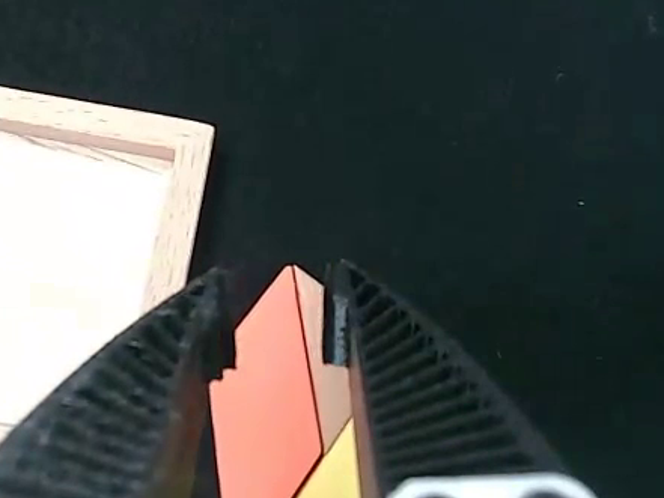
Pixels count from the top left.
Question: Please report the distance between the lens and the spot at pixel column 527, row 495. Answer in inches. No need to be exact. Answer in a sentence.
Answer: In this image, the depth of the spot at pixel column 527, row 495 is roughly 3 inches.

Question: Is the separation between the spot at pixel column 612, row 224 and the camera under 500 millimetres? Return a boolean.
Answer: true

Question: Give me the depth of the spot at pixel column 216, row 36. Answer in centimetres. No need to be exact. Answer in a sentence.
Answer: The spot at pixel column 216, row 36 appears at a camera distance of 22 centimetres.

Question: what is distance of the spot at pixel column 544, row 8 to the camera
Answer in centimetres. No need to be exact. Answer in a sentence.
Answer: Looking through the camera, the spot at pixel column 544, row 8 is about 25 centimetres away.

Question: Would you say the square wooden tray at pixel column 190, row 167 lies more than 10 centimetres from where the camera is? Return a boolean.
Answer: true

